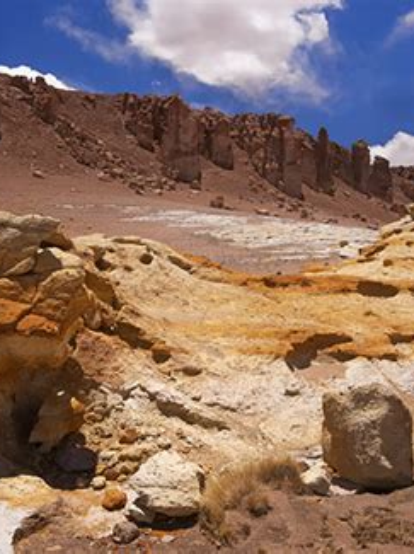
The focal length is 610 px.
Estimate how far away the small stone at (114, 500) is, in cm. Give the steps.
Edges: (101, 499), (127, 499)
Physical span ≈ 22.0 cm
Apparent span = 127 − 101 = 26 px
Distance = focal length × physical span ÷ apparent span = 610 × 22.0 ÷ 26 = 516.2 cm
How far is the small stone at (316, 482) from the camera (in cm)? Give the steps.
Edges: (317, 465), (317, 494)
Physical span ≈ 26.2 cm
Apparent span = 494 − 465 = 29 px
Distance = focal length × physical span ÷ apparent span = 610 × 26.2 ÷ 29 = 551.1 cm
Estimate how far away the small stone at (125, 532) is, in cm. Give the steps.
Edges: (111, 532), (140, 532)
Physical span ≈ 22.0 cm
Apparent span = 140 − 111 = 29 px
Distance = focal length × physical span ÷ apparent span = 610 × 22.0 ÷ 29 = 462.8 cm
